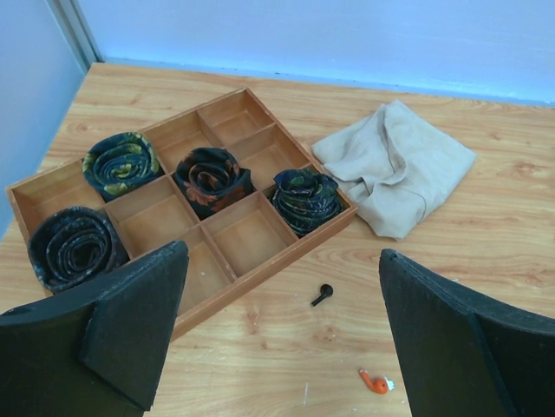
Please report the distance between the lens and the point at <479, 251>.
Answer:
46.1 centimetres
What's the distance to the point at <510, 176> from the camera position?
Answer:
53.2 centimetres
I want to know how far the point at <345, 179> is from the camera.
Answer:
44.9 centimetres
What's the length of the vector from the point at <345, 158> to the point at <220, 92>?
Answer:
25.6 centimetres
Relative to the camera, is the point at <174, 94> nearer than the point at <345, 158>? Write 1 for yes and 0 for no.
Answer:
0
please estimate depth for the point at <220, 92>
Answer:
58.0 centimetres
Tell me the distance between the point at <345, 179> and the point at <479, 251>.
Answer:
21.2 centimetres
